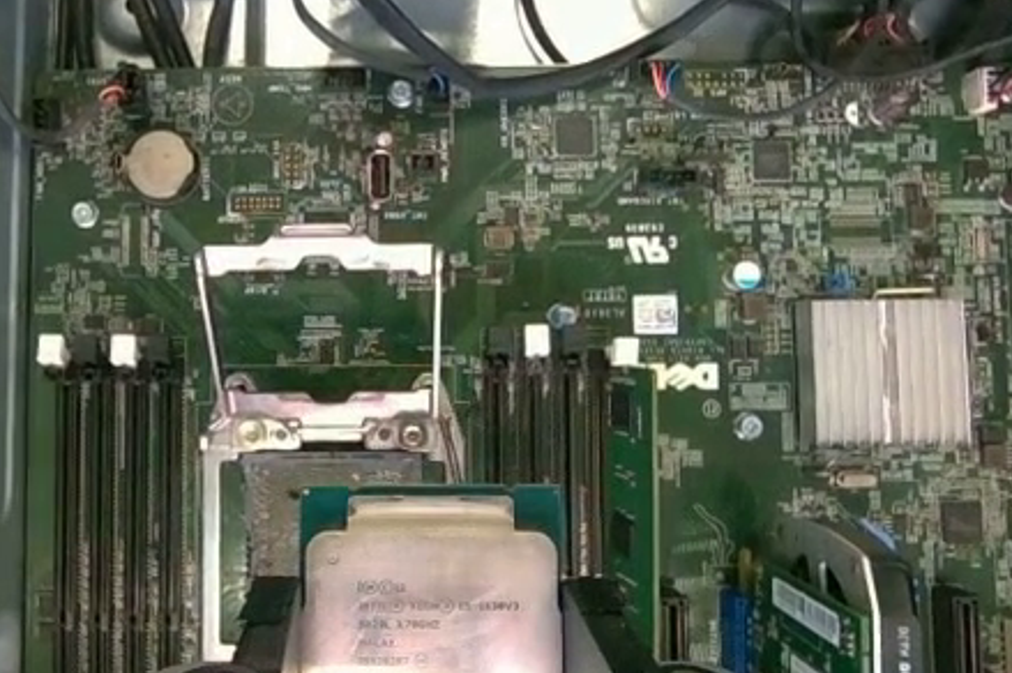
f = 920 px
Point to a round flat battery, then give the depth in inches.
[157, 167], 11 inches
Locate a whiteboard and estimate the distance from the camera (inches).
The camera can't see the whiteboard from here.
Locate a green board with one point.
[616, 224]
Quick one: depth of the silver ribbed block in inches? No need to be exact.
10 inches, roughly.
